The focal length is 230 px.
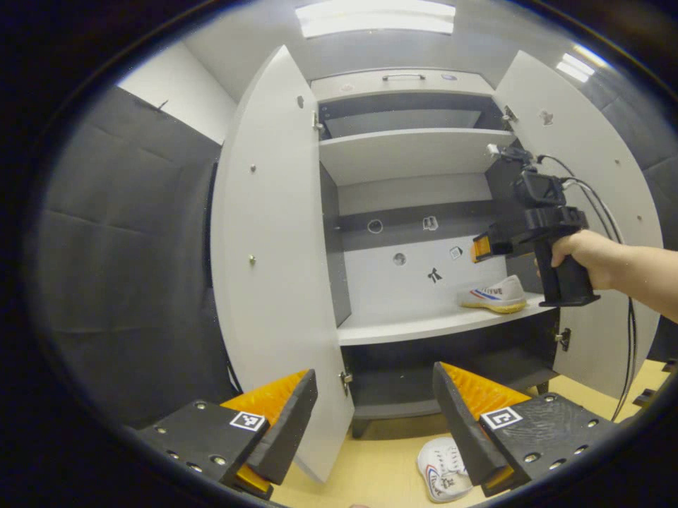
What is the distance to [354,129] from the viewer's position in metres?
0.605

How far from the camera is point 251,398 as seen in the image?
0.095 metres

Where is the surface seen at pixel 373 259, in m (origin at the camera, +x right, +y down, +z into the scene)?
(0.092, 0.018, 0.605)

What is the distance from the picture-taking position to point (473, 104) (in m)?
0.420

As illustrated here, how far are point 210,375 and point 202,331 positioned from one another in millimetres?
216

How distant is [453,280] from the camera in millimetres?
536

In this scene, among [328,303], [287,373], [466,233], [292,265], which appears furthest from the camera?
[466,233]

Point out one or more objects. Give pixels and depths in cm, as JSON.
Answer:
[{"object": "shoe cabinet", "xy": [408, 152], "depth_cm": 49.2}]

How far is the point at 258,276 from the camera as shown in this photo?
0.674 feet

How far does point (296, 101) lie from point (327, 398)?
599 millimetres

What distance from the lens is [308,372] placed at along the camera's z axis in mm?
142

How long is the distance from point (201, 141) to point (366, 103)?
1.030 meters

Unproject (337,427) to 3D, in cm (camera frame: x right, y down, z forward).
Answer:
(-1.6, 34.9, 29.0)

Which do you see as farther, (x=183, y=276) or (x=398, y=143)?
(x=183, y=276)

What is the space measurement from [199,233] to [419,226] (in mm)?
874

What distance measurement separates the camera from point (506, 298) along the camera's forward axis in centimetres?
32.5

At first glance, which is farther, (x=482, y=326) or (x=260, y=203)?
(x=482, y=326)

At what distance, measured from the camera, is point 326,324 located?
0.367 m
